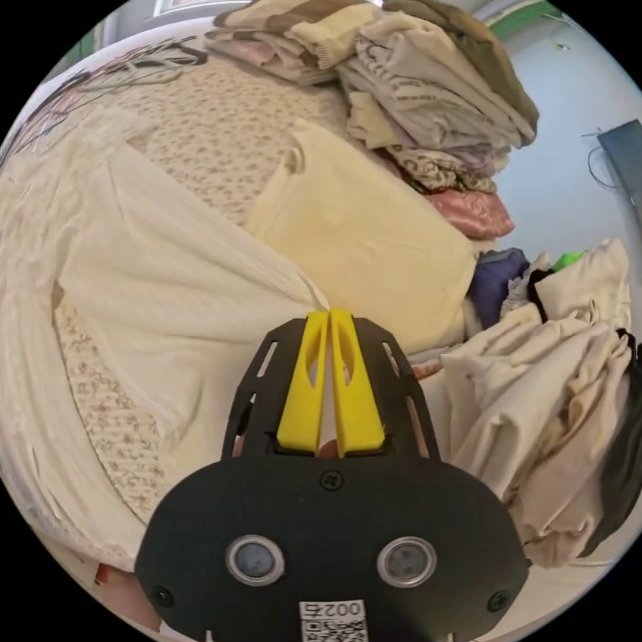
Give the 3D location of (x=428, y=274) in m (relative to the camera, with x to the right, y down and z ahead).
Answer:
(0.130, -0.056, 0.234)

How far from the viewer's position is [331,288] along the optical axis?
21.8 cm

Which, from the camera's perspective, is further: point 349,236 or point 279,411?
point 349,236

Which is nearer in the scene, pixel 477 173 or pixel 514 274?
pixel 514 274

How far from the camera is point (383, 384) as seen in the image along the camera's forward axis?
0.076 metres

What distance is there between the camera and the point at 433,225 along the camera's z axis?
0.225 m

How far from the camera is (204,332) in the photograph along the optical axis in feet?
0.681

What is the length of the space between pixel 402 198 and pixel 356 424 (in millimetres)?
237

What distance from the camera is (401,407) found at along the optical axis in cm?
6.8

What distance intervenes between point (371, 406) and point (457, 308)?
262 millimetres

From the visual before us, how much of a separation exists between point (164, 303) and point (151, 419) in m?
0.128

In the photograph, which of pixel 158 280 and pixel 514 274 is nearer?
pixel 158 280

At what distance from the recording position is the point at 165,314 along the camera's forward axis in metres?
0.197

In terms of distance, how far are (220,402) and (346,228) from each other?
0.224 meters

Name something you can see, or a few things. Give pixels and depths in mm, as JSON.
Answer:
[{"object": "shirt", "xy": [155, 265], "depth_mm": 193}]

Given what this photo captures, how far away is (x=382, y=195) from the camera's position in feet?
0.657

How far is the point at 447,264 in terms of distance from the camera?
0.240m

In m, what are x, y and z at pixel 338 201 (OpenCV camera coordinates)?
(0.017, -0.121, 0.195)
